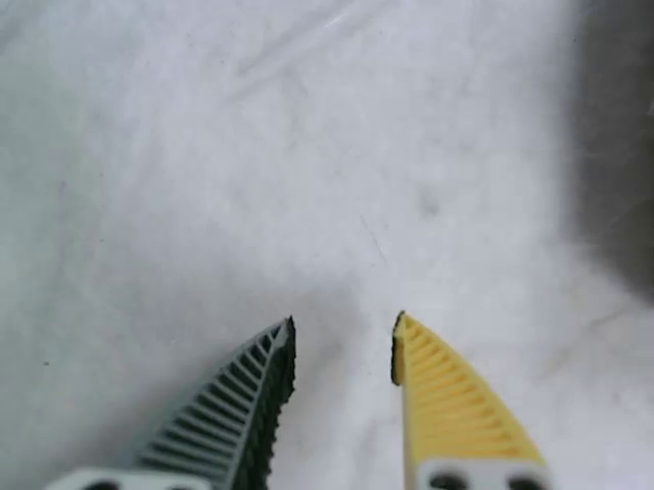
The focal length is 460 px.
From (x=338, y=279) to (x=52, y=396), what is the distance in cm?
10.0

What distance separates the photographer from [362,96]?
164 mm

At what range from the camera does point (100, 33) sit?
168 mm

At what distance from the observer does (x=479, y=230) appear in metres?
0.158

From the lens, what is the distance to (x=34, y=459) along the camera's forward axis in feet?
0.478

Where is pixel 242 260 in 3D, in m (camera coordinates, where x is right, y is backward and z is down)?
(-0.029, -0.155, 0.005)

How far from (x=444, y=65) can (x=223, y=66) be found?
7.9 cm

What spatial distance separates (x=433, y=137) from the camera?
0.162 m

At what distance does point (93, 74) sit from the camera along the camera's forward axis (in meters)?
0.165

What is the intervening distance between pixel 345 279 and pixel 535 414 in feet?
0.244

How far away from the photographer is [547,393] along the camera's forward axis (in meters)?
0.149

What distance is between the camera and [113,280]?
155 millimetres

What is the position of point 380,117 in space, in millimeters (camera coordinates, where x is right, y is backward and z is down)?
(18, -162, -45)

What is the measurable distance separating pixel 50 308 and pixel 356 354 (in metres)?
0.102

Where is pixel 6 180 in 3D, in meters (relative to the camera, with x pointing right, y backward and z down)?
(-0.111, -0.159, -0.023)

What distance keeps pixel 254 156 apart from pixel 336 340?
6.9cm

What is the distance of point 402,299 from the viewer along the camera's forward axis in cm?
15.4

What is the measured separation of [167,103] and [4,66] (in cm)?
6.1
